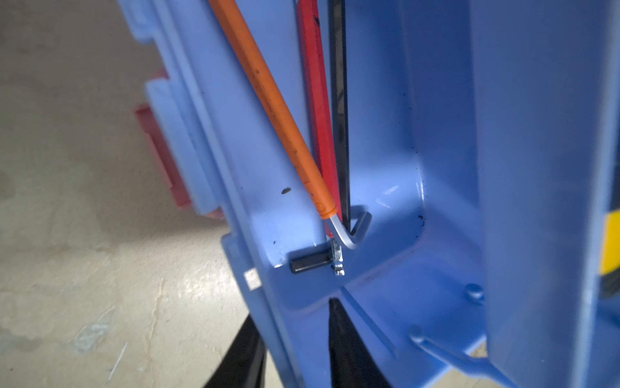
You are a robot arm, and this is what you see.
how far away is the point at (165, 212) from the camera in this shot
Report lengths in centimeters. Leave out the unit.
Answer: 12.1
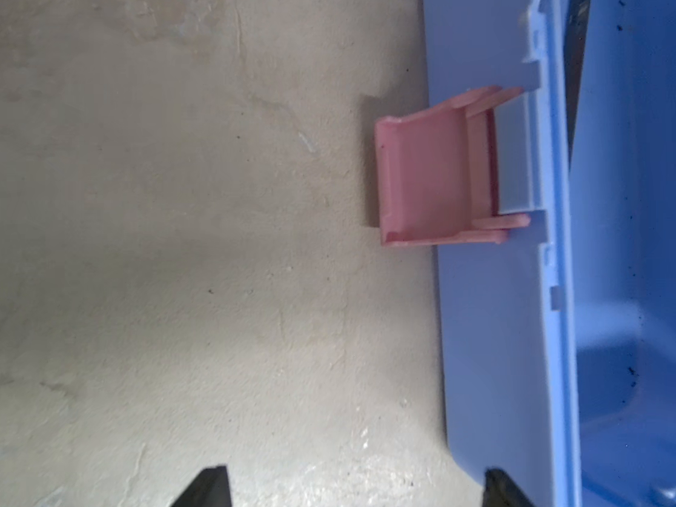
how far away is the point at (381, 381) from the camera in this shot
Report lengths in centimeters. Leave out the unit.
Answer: 17.8
